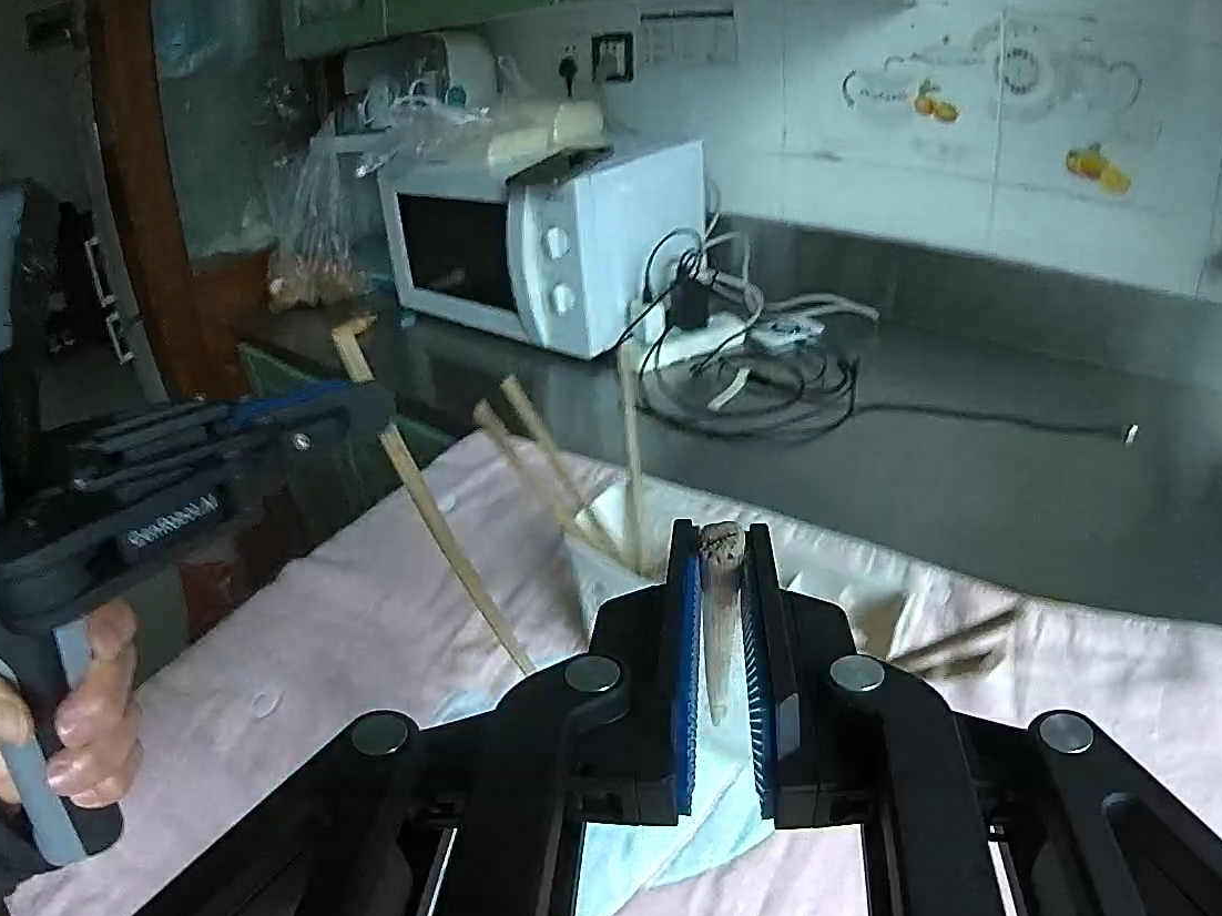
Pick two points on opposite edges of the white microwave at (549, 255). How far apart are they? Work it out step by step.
True span ≈ 25.6 cm
Edges: (539, 160), (561, 352)
Span in the image = sqrt((561 - 539)^2 + (352 - 160)^2) = 193 px
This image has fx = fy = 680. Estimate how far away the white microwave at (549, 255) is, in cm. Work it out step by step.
Distance = focal length * true span / span in the image = 680 * 25.6 / 193 = 90.2 cm
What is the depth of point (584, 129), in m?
1.05
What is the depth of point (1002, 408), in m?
0.79
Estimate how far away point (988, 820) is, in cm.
6.4
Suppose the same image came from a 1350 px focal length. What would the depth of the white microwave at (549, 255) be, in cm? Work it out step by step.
Distance = focal length * true span / span in the image = 1350 * 25.6 / 193 = 179.1 cm
